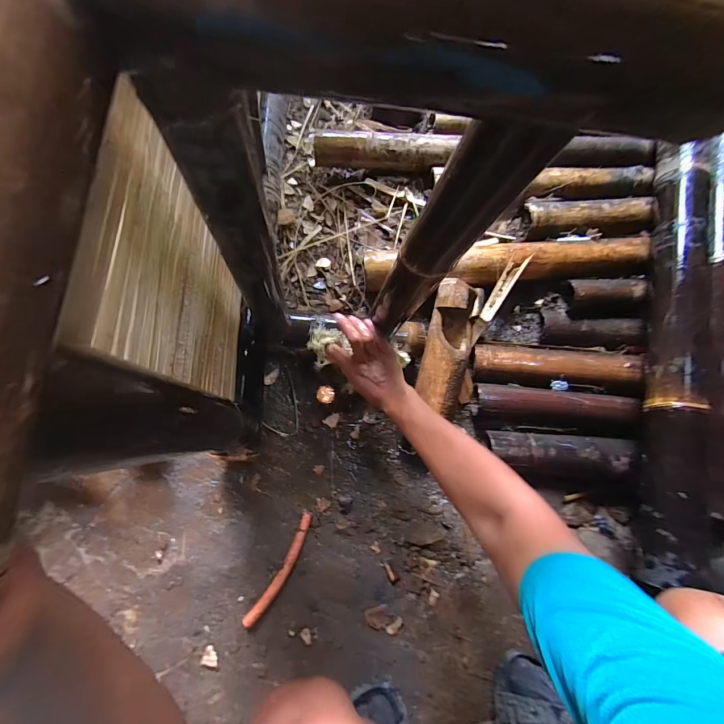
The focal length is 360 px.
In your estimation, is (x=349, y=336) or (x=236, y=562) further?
(x=236, y=562)

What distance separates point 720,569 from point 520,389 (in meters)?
0.384

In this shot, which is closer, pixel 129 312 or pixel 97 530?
pixel 129 312

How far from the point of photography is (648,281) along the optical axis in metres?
0.665

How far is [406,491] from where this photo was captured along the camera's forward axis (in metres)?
0.653

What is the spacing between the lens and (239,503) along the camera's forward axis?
0.624m

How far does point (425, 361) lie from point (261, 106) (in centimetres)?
59.8

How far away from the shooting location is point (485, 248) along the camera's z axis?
2.269ft

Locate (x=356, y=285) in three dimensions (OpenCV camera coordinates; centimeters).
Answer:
(-1.2, -15.7, 73.3)

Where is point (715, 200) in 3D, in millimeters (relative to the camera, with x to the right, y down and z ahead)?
(646, -296, 648)

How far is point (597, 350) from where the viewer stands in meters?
0.691

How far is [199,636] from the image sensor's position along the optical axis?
1.860 feet

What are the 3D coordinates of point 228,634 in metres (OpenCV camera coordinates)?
(-0.214, 0.438, 0.572)

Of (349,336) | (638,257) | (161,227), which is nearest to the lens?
(161,227)

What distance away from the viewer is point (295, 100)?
85.3 cm

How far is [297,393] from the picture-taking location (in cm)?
68.0

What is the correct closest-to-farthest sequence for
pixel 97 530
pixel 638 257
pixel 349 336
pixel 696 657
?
1. pixel 696 657
2. pixel 349 336
3. pixel 97 530
4. pixel 638 257

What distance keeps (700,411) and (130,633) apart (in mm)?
938

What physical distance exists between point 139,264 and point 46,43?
0.158 meters

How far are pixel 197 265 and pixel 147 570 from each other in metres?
0.518

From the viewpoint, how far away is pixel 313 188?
0.791 metres

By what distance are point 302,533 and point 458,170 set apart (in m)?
0.581

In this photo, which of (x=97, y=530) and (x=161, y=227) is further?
(x=97, y=530)
